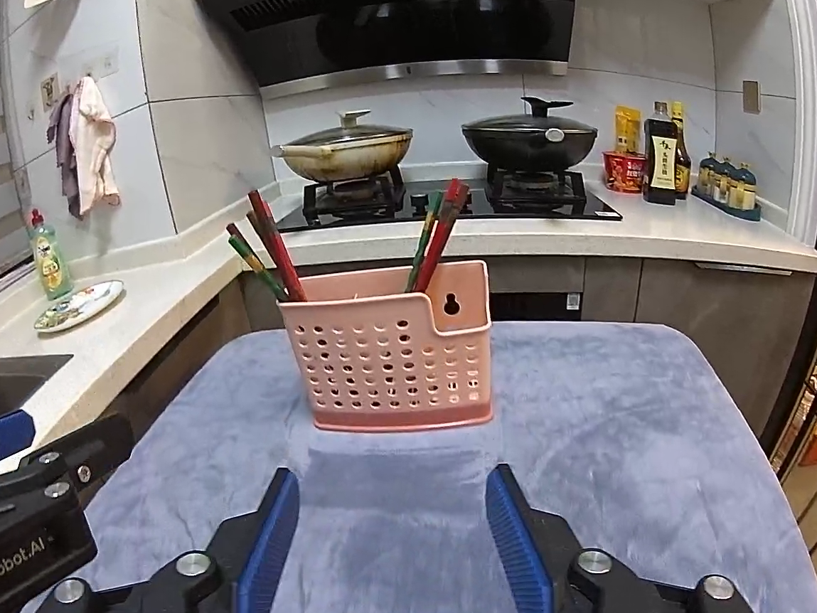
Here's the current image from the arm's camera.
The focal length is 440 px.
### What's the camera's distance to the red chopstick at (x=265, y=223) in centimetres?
Approximately 33.1 centimeters

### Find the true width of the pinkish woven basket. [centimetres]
Approximately 17.8 centimeters

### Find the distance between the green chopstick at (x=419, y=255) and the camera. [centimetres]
Approximately 38.7 centimeters

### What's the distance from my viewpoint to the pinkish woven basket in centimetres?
Approximately 39.0 centimeters

